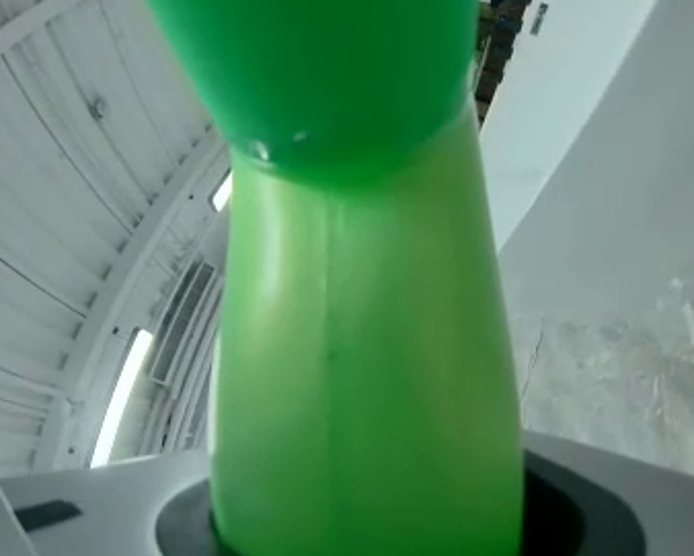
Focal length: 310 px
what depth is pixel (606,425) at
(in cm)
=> 77 cm
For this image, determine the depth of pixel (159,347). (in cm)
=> 274 cm
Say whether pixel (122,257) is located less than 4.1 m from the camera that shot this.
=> Yes
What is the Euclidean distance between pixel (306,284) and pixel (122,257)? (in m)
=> 2.81 m
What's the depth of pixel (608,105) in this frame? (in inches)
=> 13 in
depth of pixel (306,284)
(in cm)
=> 6 cm
